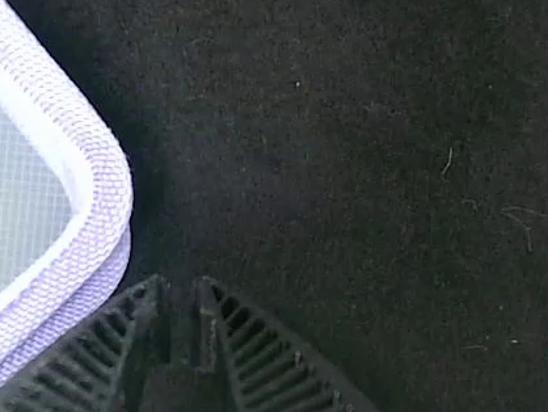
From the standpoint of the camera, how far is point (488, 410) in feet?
0.636

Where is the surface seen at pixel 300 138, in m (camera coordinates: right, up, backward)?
(0.008, 0.021, -0.189)

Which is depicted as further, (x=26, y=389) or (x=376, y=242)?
(x=376, y=242)

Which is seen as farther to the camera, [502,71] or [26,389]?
[502,71]

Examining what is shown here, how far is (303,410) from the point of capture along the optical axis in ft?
0.318

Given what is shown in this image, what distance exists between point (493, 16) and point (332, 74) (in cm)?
5.7

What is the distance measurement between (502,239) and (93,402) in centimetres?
14.7

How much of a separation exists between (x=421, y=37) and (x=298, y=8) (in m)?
0.041

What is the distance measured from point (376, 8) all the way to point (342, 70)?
0.076 ft

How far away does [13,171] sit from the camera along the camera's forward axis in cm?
17.7

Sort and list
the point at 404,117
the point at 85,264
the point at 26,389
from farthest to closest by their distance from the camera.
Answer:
the point at 404,117, the point at 85,264, the point at 26,389

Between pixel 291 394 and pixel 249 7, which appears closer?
pixel 291 394

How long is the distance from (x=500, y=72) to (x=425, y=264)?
0.067m

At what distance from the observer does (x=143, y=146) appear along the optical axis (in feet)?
0.590

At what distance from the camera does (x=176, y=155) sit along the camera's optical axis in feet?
0.596

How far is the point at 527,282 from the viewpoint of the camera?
0.656ft

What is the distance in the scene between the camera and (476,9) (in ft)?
0.664

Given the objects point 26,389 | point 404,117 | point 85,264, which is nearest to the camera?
point 26,389

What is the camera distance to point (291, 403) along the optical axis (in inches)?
3.91

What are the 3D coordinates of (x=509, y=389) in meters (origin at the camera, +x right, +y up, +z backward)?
(0.074, -0.058, -0.195)

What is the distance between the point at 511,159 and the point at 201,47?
10.6cm

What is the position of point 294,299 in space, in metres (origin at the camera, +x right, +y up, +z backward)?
(0.006, -0.029, -0.185)

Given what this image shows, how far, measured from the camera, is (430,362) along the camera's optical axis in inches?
7.53
